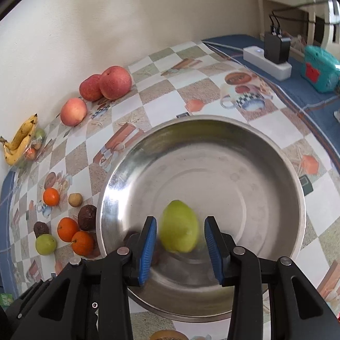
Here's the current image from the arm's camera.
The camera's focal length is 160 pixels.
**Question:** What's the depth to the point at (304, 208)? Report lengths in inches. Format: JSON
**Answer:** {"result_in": 4.5}

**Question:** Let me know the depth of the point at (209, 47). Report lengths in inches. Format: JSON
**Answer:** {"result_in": 13.6}

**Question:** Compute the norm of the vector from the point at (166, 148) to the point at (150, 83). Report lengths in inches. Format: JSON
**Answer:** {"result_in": 7.8}

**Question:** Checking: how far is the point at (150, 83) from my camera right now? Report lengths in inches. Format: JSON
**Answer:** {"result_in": 12.9}

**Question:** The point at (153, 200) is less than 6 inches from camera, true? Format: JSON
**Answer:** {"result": false}

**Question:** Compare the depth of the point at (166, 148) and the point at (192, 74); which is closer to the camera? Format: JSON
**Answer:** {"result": "point at (166, 148)"}

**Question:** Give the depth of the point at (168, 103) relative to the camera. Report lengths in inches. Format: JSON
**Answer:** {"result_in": 10.5}

